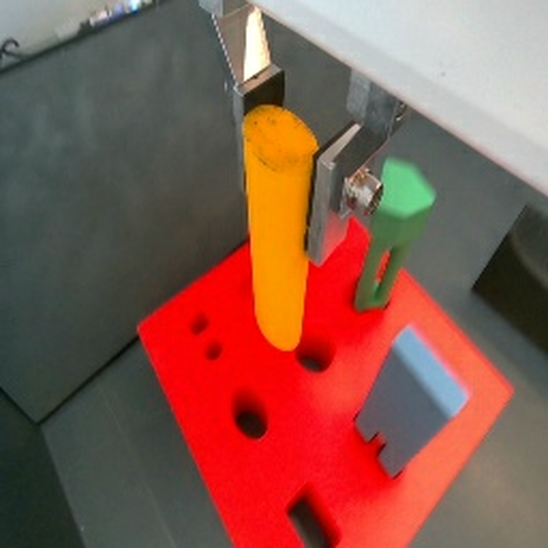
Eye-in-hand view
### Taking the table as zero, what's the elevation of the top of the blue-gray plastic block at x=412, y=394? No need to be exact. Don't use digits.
One hundred fifty millimetres

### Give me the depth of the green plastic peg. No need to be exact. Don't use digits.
Two hundred twenty-eight millimetres

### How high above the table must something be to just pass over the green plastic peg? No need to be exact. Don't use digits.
One hundred fifty-one millimetres

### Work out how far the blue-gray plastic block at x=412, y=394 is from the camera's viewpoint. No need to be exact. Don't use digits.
One hundred eighty-four millimetres

